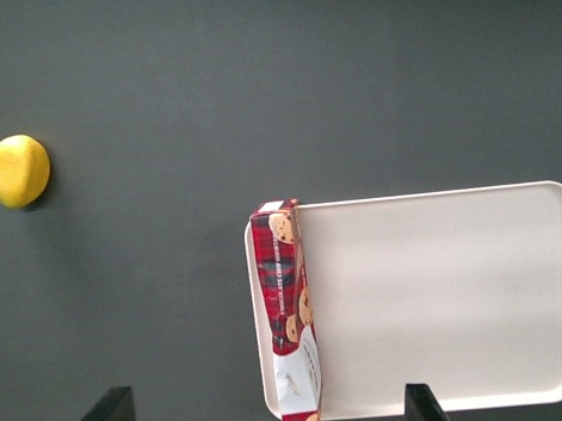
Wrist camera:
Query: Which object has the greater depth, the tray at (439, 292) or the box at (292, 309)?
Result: tray
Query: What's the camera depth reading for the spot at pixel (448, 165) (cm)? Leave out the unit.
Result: 51
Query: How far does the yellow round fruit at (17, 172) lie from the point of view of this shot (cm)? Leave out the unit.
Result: 51
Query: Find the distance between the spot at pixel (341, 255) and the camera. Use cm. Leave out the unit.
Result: 52
